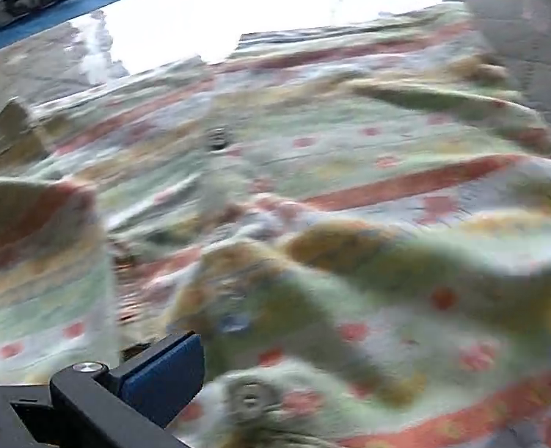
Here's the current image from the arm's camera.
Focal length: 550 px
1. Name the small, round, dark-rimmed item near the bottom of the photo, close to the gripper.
It is a button or snap fastener on the fabric.
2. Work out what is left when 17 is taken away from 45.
Taking 17 away from 45 leaves 28.
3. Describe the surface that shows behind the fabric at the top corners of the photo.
It is a grey surface.
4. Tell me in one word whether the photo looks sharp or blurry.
Blurry
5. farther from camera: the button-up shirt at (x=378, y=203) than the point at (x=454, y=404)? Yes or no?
Yes
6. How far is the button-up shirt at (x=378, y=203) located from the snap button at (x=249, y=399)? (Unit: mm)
105
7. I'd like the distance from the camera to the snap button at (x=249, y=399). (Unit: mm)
180
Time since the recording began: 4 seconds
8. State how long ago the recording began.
The recording began 4 seconds ago.
